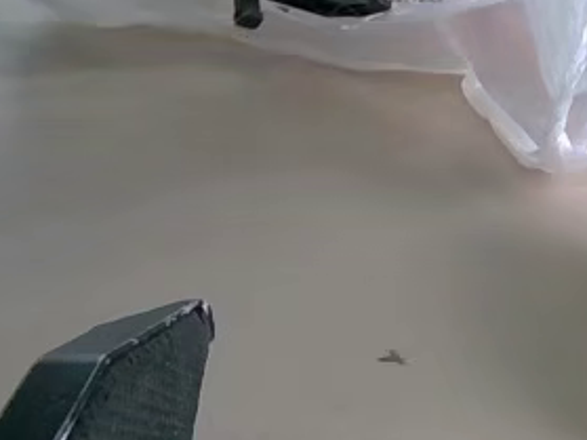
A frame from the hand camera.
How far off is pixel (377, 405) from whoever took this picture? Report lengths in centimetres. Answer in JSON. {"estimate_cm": 22.2}
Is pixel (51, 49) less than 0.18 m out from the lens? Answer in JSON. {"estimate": false}
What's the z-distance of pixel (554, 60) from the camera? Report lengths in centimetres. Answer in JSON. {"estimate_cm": 34.8}
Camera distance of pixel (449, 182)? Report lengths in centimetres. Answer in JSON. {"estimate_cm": 34.2}
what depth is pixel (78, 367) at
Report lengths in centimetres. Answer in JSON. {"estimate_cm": 7.6}
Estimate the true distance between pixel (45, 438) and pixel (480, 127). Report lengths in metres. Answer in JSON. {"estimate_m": 0.353}
